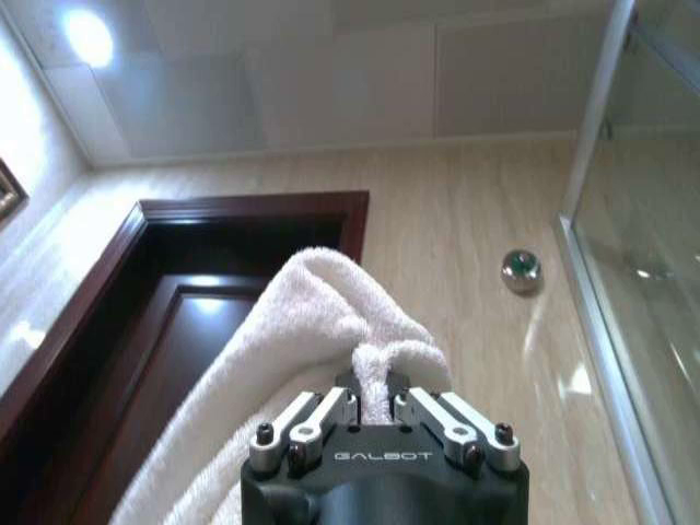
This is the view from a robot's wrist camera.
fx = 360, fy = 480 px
Input: In this picture, how far from the camera is the spot at pixel column 361, row 49? In centimetres, please. A rough figure will do.
Output: ~111 cm
Input: Depth reading at the spot at pixel column 242, row 199? In centimetres, please. A rough figure will do.
Output: ~119 cm
Input: What distance separates the towel at column 301, row 350 from the camera? In centimetres, please. A rough figure will do.
Output: ~22 cm
Input: Estimate the distance between the camera and the spot at pixel column 430, row 164. In centimetres, please. A rough figure will do.
Output: ~118 cm
Input: Is the spot at pixel column 400, row 163 less than 280 cm out from the lens? True or false?
Output: True
Input: For this image, is the spot at pixel column 8, row 106 less than 300 cm away from the camera? True or false?
Output: True
Input: Let me know the depth of the spot at pixel column 236, row 311. In centimetres, please. A rough figure will do.
Output: ~108 cm
Input: Report the depth value at the spot at pixel column 410, row 226. In centimetres, please. A rough figure will do.
Output: ~103 cm
